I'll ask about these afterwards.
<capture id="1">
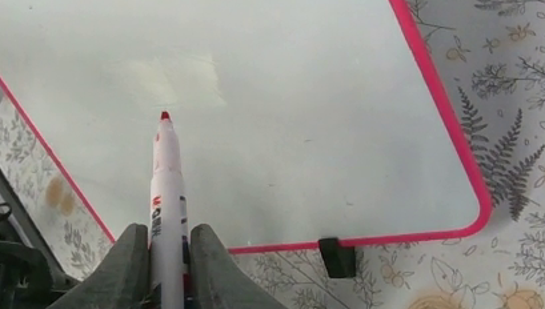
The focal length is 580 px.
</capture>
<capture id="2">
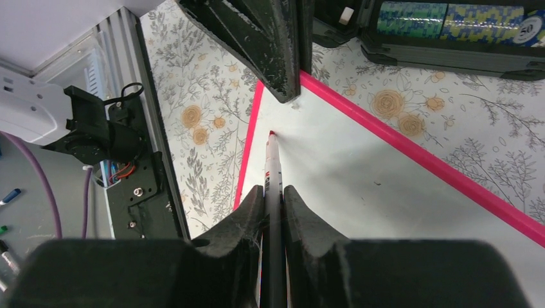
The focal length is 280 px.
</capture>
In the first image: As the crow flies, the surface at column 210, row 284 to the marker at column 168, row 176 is 0.065 m.
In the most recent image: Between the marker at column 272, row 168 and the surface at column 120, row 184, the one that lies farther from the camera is the surface at column 120, row 184.
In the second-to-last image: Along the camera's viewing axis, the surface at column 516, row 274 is 0.376 m out.
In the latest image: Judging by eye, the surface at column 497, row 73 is 0.312 m from the camera.
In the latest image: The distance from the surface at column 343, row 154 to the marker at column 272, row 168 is 0.044 m.
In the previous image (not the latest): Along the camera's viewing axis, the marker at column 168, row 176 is 0.159 m out.
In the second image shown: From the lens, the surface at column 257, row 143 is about 0.221 m away.
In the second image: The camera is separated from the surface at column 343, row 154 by 0.168 m.
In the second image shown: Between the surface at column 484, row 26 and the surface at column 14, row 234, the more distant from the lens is the surface at column 14, row 234.
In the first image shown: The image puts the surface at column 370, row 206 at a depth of 0.388 m.
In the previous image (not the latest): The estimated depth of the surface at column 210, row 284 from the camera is 0.098 m.
